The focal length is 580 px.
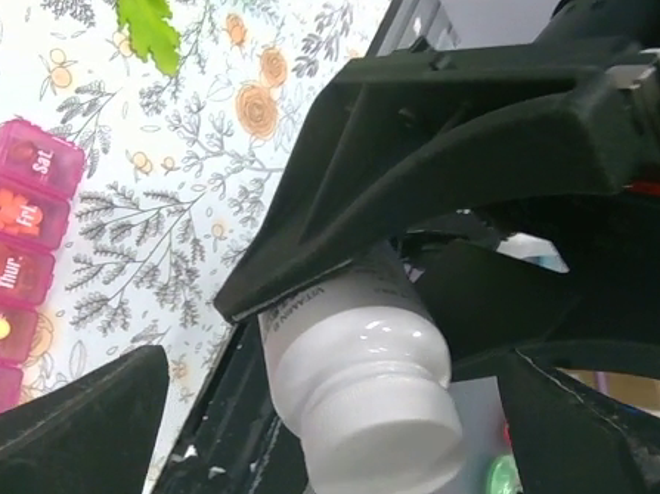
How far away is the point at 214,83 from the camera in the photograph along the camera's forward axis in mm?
401

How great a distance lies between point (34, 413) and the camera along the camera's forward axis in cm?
9.5

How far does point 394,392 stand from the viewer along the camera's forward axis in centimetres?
13.3

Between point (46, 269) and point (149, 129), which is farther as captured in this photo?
point (149, 129)

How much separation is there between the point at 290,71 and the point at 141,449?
0.375 metres

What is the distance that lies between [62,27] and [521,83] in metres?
0.290

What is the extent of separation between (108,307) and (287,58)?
0.237 metres

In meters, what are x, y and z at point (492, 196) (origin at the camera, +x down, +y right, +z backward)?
(-0.011, 0.035, -0.126)

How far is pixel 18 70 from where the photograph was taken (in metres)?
0.304

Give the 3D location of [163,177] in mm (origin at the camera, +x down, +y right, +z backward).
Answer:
(-42, -103, -364)

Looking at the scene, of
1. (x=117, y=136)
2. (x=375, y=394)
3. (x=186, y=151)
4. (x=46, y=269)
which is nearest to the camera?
(x=375, y=394)

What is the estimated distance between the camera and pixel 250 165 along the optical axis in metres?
0.419

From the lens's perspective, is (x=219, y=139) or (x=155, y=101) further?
(x=219, y=139)

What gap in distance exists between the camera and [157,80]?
1.199ft

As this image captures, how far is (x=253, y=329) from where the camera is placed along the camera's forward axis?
16.39 inches

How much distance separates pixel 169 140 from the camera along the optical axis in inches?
14.52

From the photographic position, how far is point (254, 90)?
1.404 feet

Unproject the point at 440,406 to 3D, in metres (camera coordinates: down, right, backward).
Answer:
(0.038, 0.026, -0.134)

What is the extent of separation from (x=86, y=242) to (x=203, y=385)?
120 millimetres

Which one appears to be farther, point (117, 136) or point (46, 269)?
point (117, 136)

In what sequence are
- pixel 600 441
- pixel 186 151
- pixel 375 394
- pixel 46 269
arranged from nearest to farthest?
pixel 600 441, pixel 375 394, pixel 46 269, pixel 186 151

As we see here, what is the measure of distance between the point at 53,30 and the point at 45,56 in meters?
0.016

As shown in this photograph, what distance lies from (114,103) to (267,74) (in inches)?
5.19
